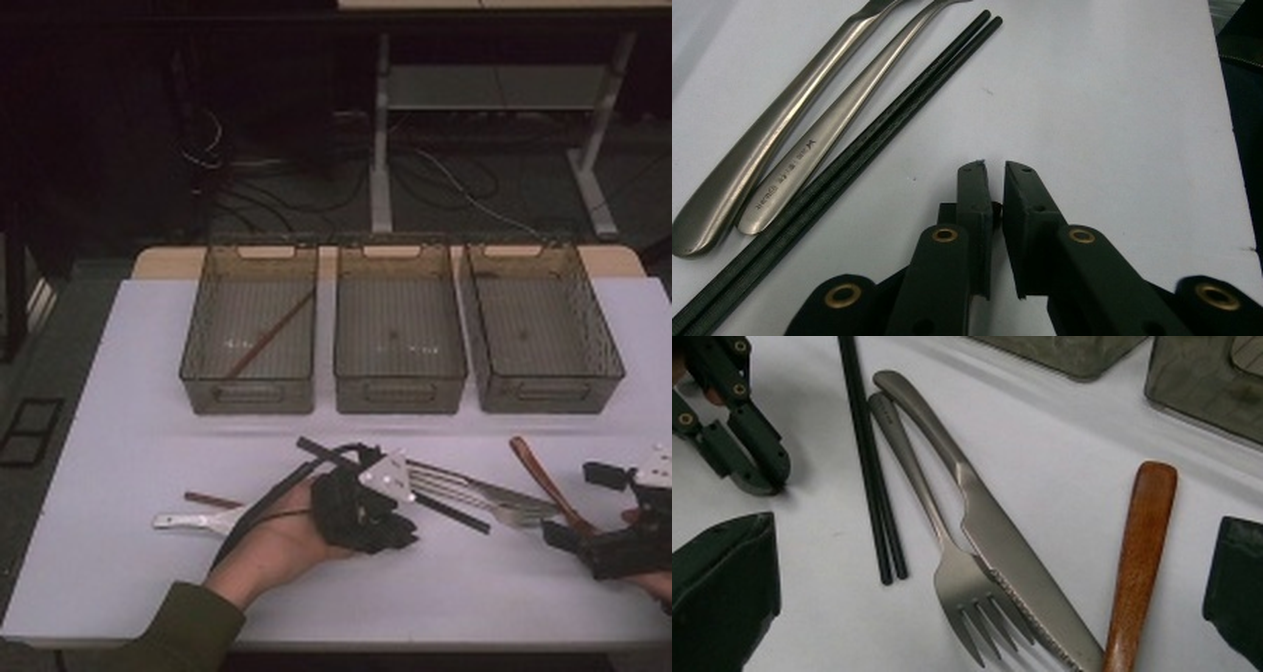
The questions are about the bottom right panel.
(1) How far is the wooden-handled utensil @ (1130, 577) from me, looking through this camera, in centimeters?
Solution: ~16.0 cm.
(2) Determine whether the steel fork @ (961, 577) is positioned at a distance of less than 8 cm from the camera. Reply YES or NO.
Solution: NO.
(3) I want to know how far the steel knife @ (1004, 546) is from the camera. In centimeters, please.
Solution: ~17.9 cm.
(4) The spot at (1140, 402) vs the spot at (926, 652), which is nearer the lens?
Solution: The spot at (926, 652).
